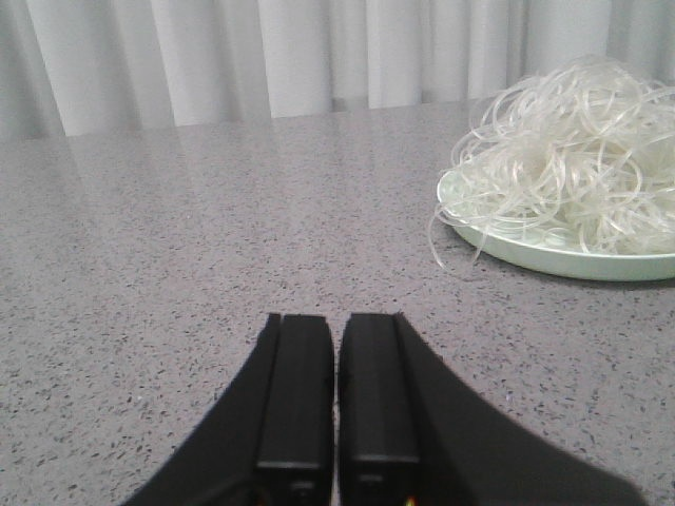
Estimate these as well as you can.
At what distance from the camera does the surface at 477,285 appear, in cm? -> 27.8 centimeters.
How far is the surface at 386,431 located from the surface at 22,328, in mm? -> 271 millimeters.
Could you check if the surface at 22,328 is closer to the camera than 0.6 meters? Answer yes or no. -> Yes.
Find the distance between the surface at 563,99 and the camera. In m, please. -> 0.302 meters.
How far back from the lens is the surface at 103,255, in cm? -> 35.5 centimeters.
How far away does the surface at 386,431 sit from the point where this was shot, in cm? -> 8.0 centimeters.
